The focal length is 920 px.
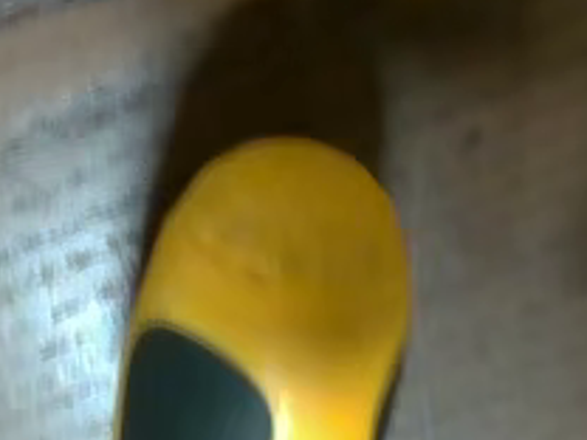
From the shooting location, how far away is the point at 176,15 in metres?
0.099

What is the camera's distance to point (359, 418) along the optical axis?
0.292ft

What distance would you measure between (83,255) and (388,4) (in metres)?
0.046

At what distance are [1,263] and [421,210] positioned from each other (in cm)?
5.2

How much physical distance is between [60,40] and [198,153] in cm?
2.0

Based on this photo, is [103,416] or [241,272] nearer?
[241,272]

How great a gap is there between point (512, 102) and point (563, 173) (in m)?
0.011

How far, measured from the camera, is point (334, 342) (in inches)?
3.37

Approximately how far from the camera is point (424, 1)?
0.333 ft

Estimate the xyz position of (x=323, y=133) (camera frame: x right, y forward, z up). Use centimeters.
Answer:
(0.3, 10.7, 1.0)

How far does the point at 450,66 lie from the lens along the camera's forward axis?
0.105m

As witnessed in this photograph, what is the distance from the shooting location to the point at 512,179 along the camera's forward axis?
4.43 inches

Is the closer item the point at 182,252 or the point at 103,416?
the point at 182,252

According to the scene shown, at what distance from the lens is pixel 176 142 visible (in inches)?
4.15

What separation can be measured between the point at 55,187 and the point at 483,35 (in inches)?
2.02

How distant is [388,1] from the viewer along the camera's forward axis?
0.331 feet

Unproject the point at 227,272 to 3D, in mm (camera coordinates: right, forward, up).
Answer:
(-6, 85, -5)

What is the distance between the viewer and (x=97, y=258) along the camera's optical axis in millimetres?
111

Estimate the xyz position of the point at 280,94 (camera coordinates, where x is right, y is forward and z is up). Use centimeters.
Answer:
(-0.2, 10.4, 1.4)

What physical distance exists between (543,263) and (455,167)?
0.059ft
